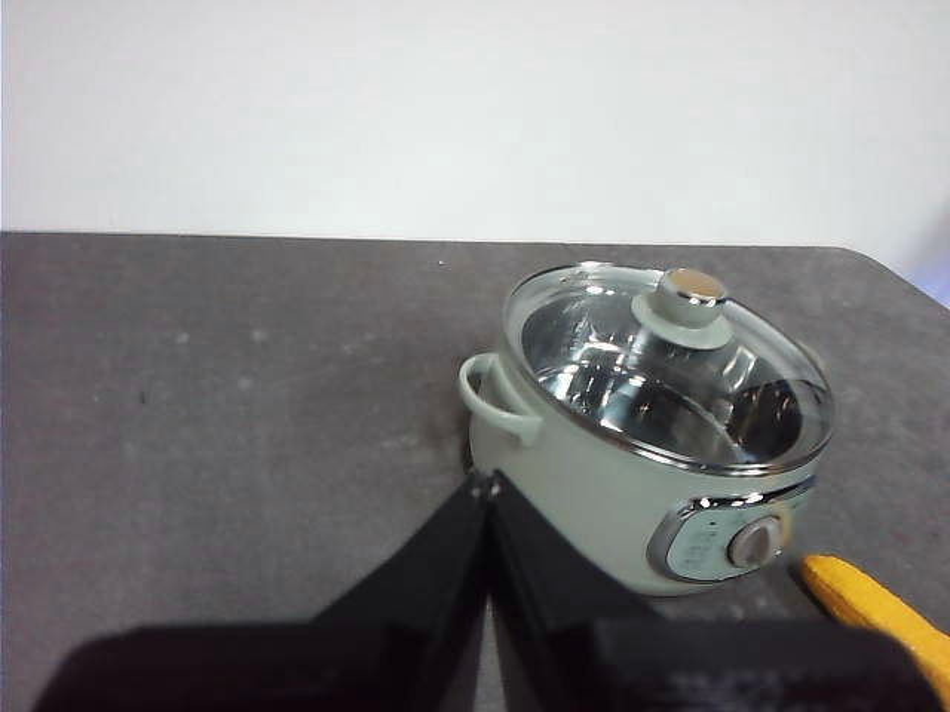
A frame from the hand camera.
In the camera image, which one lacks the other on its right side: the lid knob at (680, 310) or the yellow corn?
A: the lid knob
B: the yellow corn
B
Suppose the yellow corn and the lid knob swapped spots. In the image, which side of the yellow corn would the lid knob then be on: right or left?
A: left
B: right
B
